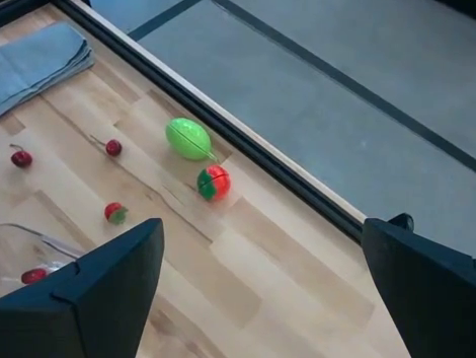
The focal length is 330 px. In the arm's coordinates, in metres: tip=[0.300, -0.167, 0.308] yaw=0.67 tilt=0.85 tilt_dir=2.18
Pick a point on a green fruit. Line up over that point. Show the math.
Green fruit: pixel (187, 137)
Spot straight below the gripper: (232, 318)
Error right in the image ≈ -0.066 m
Error up in the image ≈ 0.222 m
Image right, in the arm's axes = (cos(yaw), sin(yaw)) = (cos(0.67), sin(0.67)) = (0.784, 0.621)
Image up, in the arm's axes = (-sin(yaw), cos(yaw)) = (-0.621, 0.784)
Move = error right * image right + error up * image up = -0.066 * (0.784, 0.621) + 0.222 * (-0.621, 0.784) = (-0.190, 0.133) m
New position = tip + move = (0.300, -0.167) + (-0.190, 0.133) = (0.110, -0.034) m
Length of the move = sqrt((-0.190)^2 + 0.133^2) = 0.232 m
Lined up to begin with (within 0.02 m)? 0.232 >= 0.02, so no
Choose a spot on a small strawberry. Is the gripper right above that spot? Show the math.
Small strawberry: pixel (115, 211)
Spot straight below the gripper: (232, 318)
Error right in the image ≈ -0.148 m
Error up in the image ≈ 0.119 m
Image right, in the arm's axes = (cos(yaw), sin(yaw)) = (cos(0.67), sin(0.67)) = (0.784, 0.621)
Image up, in the arm's axes = (-sin(yaw), cos(yaw)) = (-0.621, 0.784)
Move = error right * image right + error up * image up = -0.148 * (0.784, 0.621) + 0.119 * (-0.621, 0.784) = (-0.190, 0.001) m
New position = tip + move = (0.300, -0.167) + (-0.190, 0.001) = (0.110, -0.166) m
Length of the move = sqrt((-0.190)^2 + 0.001^2) = 0.190 m
Lined up (within 0.02 m)? 0.190 >= 0.02, so no
